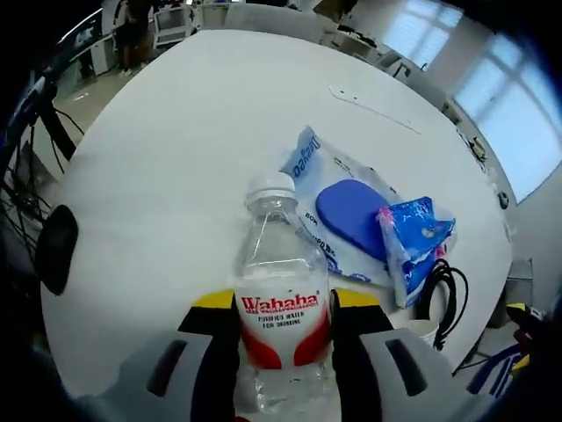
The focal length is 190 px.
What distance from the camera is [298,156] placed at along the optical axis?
6.78 inches

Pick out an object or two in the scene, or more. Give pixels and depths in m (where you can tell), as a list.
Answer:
- white table (176, 141): 0.179 m
- coiled black cable (443, 290)
- clear Wahaha water bottle (281, 290)
- blue packet (413, 239): 0.159 m

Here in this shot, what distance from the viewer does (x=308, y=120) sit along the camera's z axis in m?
0.25

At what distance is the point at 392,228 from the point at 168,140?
263mm

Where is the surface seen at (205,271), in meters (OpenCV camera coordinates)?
(-0.065, 0.049, 0.133)

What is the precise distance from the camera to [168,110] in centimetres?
19.7

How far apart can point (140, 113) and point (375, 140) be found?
38.4 cm

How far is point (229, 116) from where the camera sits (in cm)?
21.6

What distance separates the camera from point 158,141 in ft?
0.57

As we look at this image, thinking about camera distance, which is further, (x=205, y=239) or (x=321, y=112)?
(x=321, y=112)

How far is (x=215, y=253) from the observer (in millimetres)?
141

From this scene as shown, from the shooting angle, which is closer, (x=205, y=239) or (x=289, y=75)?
(x=205, y=239)

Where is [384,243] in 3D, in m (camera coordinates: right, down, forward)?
(0.099, 0.034, 0.168)

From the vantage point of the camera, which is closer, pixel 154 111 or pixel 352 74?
pixel 154 111

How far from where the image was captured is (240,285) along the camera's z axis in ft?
0.29

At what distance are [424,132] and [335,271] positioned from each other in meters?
0.55

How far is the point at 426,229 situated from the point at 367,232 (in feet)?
0.28

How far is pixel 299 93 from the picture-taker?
0.28 metres
